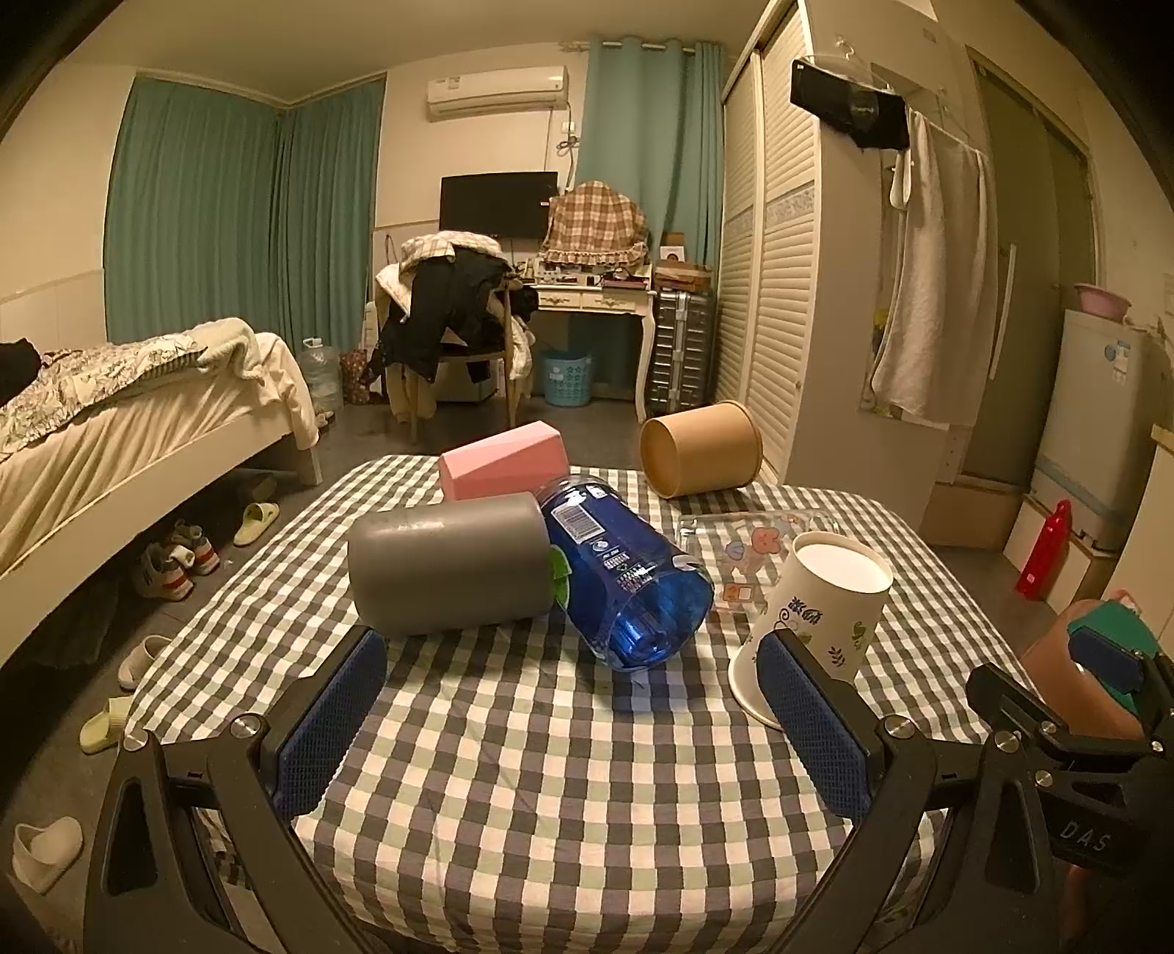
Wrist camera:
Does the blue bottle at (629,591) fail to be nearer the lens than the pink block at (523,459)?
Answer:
no
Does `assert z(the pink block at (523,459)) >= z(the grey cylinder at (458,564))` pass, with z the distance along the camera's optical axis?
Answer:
yes
